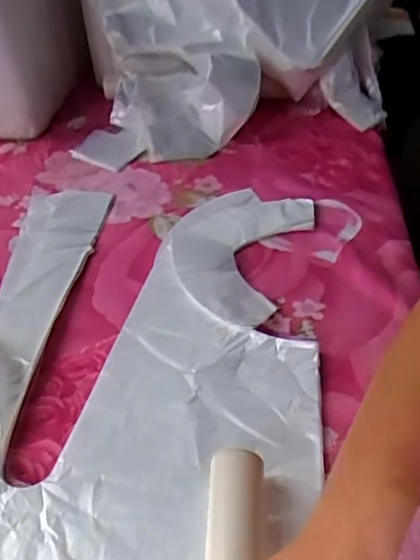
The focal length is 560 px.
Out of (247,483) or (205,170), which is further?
(205,170)

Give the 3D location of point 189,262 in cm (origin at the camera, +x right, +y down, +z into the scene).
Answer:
(-2.1, -1.5, 59.5)

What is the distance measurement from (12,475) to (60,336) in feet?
0.51

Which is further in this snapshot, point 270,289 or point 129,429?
point 270,289

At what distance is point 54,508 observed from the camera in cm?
39.6

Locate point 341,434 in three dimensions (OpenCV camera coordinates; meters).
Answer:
(0.107, 0.126, 0.440)

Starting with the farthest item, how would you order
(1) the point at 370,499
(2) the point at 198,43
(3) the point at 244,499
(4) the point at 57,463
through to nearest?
(2) the point at 198,43 → (4) the point at 57,463 → (3) the point at 244,499 → (1) the point at 370,499

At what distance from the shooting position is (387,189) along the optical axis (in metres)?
0.73

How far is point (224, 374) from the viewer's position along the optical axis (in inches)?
19.32

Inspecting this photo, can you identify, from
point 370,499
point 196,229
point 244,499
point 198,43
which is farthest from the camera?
point 198,43

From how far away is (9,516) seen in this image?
391 mm

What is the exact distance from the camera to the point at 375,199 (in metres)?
0.71

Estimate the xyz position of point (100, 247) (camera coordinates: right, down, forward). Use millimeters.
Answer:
(-124, -33, 651)

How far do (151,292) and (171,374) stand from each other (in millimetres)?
111

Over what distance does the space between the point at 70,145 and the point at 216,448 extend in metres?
0.56

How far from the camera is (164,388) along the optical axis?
480 millimetres

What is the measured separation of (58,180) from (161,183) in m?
0.14

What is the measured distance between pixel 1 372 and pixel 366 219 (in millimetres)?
438

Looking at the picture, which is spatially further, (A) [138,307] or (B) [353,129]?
(B) [353,129]

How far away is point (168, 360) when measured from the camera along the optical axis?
1.656ft

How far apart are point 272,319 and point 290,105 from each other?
0.45 m

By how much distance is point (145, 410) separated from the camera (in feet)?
1.52

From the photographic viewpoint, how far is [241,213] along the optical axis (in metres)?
0.69
